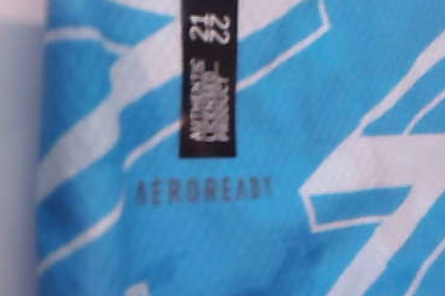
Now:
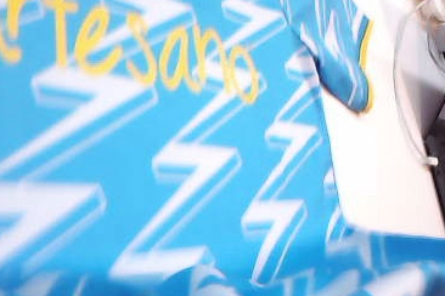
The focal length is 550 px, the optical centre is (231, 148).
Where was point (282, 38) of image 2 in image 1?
out of view
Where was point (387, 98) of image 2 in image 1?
out of view
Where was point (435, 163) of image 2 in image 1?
out of view
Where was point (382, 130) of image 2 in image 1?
out of view
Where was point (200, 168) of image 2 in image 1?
out of view
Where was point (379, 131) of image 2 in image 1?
out of view
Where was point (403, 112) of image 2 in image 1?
out of view
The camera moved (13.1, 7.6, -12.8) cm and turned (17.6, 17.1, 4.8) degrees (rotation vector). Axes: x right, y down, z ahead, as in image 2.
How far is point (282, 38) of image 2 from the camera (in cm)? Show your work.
In image 1: out of view, so can't triangulate
Depth ≈ 52.8 cm
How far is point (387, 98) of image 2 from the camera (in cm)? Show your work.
In image 1: out of view, so can't triangulate
Depth ≈ 71.6 cm
